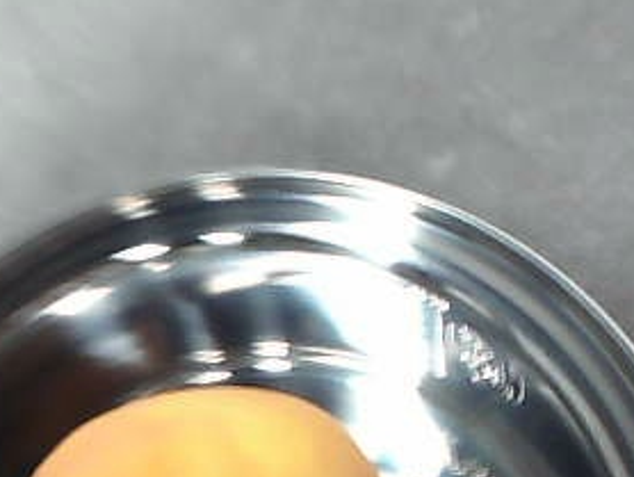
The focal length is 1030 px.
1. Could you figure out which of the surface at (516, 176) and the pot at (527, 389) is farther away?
surface at (516, 176)
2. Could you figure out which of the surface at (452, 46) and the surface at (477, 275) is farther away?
surface at (452, 46)
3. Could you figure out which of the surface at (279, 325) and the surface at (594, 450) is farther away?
surface at (279, 325)
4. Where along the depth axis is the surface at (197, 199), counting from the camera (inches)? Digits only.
11.9
